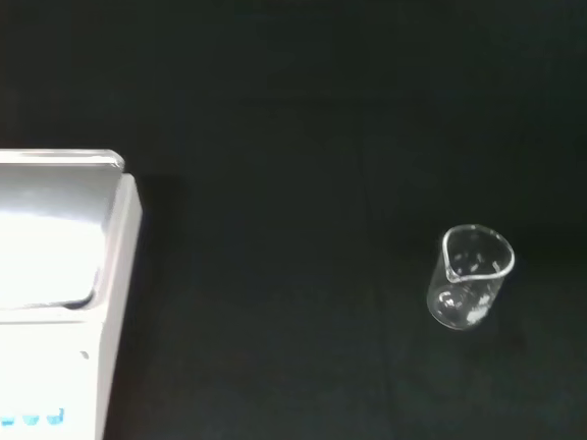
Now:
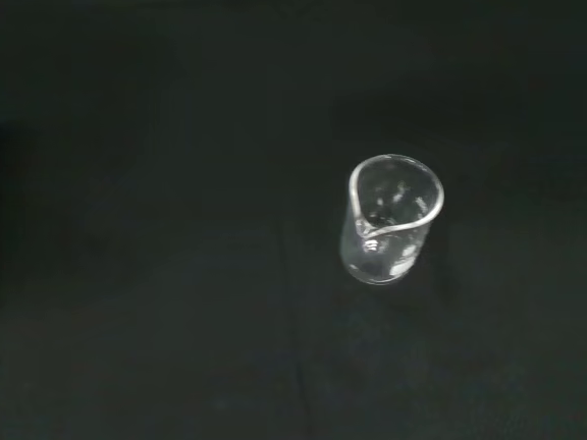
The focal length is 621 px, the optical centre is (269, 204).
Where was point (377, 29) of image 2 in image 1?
[467, 137]
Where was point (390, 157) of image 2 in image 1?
[475, 227]
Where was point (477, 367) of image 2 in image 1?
[532, 401]
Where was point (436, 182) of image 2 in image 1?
[509, 248]
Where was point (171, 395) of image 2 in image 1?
[289, 385]
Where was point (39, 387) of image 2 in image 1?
[192, 364]
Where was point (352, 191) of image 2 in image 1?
[443, 249]
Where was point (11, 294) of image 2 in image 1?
[175, 296]
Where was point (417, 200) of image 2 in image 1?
[492, 263]
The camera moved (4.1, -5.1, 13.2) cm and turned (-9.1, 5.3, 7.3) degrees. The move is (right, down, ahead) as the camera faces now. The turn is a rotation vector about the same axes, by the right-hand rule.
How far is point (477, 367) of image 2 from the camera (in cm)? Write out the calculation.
Same point in image 1: (532, 401)
Lens distortion: small
Without the rotation = (532, 401) rotated by (9.1, -5.3, -7.3) degrees = (475, 263)
Disparity in y = 263 - 367 = -104 px
Pixels from centre = 263 - 204 = 59 px
Depth = (focal length * move down - pixels from centre * move ahead) / disparity = (621 * (-5.1) - 59 * 13.2) / (-104) = (-3167.1 - 778.8) / (-104) = -3945.9 / (-104) = 37.9 cm
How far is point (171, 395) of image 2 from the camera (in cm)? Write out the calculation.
Same point in image 1: (289, 385)
Lens distortion: small
Without the rotation = (289, 385) rotated by (9.1, -5.3, -7.3) degrees = (248, 282)
Disparity in y = 282 - 395 = -113 px
Pixels from centre = 282 - 204 = 78 px
Depth = (focal length * move down - pixels from centre * move ahead) / disparity = (621 * (-5.1) - 78 * 13.2) / (-113) = (-3167.1 - 1029.6) / (-113) = -4196.7 / (-113) = 37.1 cm
